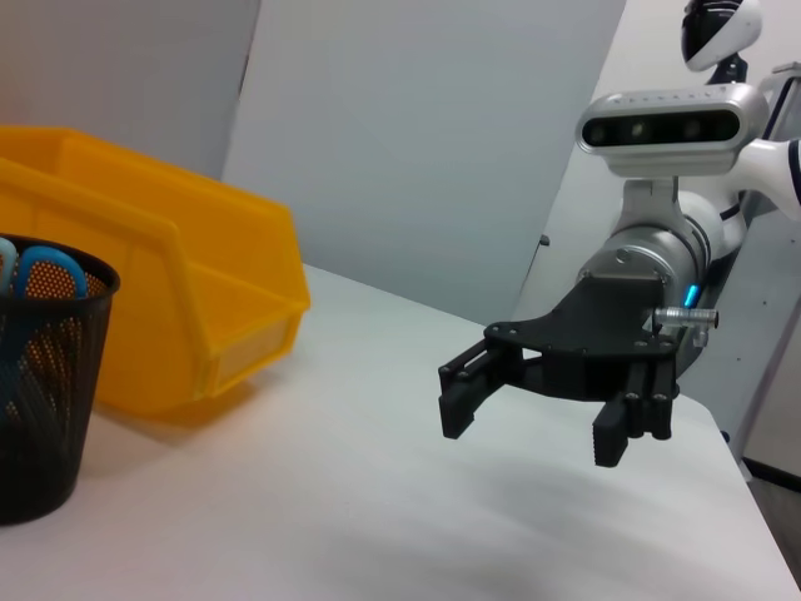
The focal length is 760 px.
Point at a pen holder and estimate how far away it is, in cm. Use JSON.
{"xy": [50, 377], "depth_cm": 32.1}
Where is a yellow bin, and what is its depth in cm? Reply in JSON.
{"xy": [189, 302], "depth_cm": 40.3}
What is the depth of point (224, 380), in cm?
44.1
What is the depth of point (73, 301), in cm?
31.1
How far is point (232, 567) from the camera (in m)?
0.343
